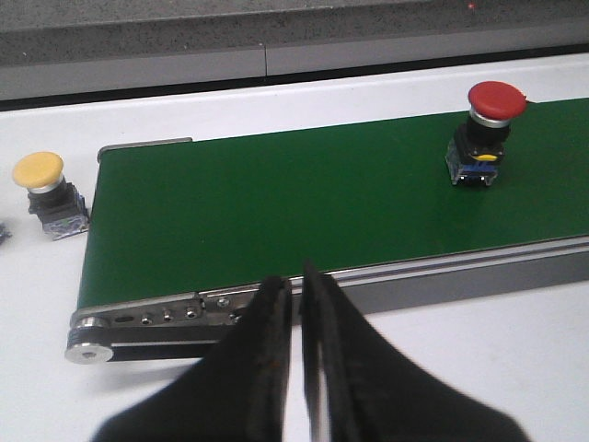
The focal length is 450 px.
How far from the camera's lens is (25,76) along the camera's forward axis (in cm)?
50.4

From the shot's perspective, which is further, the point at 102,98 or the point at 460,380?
the point at 102,98

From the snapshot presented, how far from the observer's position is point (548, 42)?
23.50 inches

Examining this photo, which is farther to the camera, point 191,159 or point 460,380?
point 191,159

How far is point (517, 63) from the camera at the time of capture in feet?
1.952

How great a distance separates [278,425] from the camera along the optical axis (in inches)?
3.15

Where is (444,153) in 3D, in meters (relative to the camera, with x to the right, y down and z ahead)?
(0.127, -0.040, 0.384)

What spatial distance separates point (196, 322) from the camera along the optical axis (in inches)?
11.96

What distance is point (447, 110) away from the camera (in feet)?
1.749

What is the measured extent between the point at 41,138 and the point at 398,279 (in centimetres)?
40.9

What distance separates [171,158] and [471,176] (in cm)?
24.2

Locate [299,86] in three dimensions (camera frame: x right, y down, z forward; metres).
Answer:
(0.005, -0.143, 0.564)

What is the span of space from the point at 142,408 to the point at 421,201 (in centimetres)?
31.3

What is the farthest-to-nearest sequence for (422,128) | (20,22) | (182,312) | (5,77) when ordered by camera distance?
1. (5,77)
2. (20,22)
3. (422,128)
4. (182,312)

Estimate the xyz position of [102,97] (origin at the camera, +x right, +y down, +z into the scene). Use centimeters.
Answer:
(-22.9, -12.3, 54.1)

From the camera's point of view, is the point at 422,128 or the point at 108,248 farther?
the point at 422,128

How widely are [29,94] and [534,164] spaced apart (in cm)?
53.3

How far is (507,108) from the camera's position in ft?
0.985

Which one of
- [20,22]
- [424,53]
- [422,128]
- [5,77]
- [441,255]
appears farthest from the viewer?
[424,53]

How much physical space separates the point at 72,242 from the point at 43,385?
12.8 cm

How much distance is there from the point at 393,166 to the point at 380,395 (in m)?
0.323

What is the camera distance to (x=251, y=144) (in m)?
0.392

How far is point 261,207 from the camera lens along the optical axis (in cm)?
34.6
